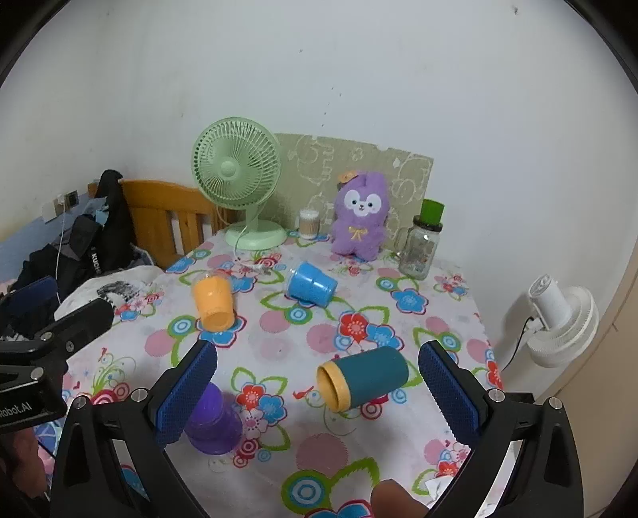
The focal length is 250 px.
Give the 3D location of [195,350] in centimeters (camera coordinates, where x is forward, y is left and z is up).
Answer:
(9.4, 5.3, -3.4)

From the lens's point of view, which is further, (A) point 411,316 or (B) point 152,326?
(A) point 411,316

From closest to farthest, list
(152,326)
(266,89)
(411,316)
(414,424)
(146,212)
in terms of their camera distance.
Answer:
(414,424) < (152,326) < (411,316) < (266,89) < (146,212)

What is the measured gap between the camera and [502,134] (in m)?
0.439

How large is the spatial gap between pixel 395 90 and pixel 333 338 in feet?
1.964

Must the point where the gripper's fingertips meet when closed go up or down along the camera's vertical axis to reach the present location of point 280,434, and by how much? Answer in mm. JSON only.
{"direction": "down", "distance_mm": 152}

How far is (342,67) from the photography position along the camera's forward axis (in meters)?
0.465

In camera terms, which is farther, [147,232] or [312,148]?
[147,232]

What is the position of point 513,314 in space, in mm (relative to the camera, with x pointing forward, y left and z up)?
(677, -718, -153)

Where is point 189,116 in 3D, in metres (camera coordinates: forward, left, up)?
(0.611, 0.425, 0.519)

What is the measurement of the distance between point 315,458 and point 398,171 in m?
0.636

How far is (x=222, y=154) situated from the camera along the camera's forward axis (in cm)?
44.5

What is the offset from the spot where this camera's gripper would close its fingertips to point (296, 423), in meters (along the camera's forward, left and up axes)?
(0.126, 0.026, -0.144)

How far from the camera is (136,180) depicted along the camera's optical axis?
74.3 centimetres

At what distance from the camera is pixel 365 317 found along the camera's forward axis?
43.1 cm

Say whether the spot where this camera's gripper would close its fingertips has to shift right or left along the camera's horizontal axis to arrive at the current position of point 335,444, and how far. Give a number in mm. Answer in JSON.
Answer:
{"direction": "right", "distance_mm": 21}

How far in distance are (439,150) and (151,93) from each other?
101.4cm

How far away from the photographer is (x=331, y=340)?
0.379m

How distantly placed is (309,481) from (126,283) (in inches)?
27.28

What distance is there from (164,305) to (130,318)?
0.076 metres

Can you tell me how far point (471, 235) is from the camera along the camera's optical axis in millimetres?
607

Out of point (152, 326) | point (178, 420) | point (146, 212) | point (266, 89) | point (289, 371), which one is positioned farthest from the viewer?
point (146, 212)

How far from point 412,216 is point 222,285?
519 mm

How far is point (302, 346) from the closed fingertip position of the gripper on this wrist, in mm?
247

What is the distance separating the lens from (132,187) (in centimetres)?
74.8

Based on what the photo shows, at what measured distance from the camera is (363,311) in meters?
0.447

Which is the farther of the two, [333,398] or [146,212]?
[146,212]
